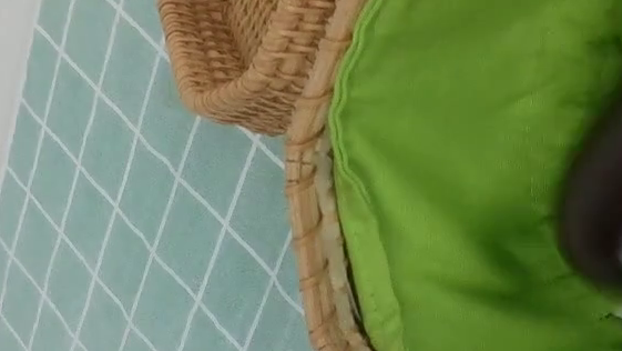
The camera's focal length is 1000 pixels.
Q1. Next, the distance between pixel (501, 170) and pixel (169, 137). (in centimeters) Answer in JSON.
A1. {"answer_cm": 26.8}

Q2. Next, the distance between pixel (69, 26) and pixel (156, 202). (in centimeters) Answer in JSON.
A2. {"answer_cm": 11.9}

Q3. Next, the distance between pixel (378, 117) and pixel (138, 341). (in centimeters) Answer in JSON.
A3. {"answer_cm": 32.8}

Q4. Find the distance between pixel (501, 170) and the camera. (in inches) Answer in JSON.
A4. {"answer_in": 10.1}

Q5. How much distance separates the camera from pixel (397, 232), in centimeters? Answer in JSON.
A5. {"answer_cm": 23.3}

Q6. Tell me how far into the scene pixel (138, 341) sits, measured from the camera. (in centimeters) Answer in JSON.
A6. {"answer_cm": 53.0}

